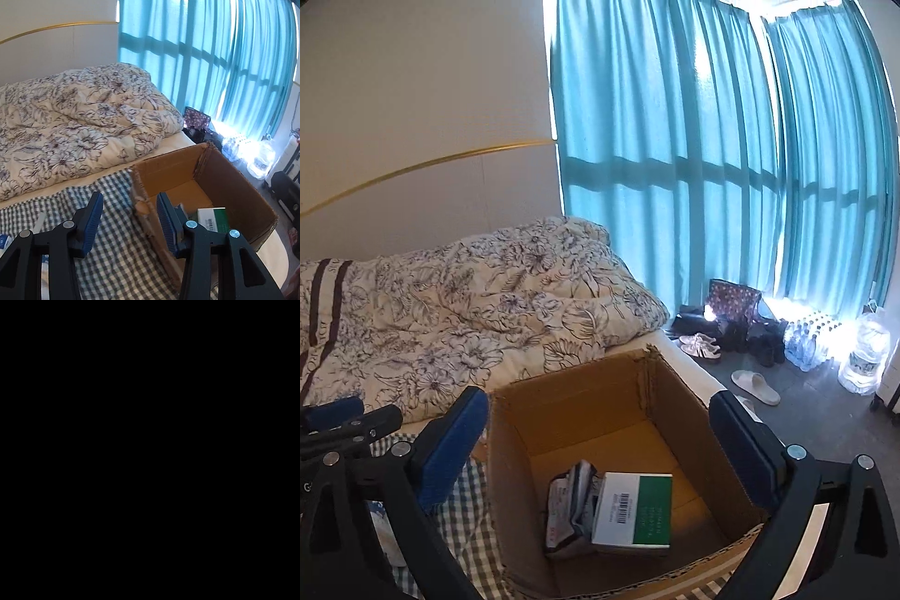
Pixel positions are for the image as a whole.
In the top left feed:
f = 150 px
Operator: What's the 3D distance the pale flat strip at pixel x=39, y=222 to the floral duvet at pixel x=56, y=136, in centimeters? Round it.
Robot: 30 centimeters
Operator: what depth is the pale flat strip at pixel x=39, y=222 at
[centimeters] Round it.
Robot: 29 centimeters
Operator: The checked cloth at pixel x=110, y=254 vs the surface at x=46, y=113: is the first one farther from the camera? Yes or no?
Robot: no
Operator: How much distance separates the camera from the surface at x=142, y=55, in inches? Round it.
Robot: 46 inches
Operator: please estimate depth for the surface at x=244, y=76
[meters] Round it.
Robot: 1.60 meters
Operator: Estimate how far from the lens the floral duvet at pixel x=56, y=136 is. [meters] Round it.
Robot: 0.46 meters
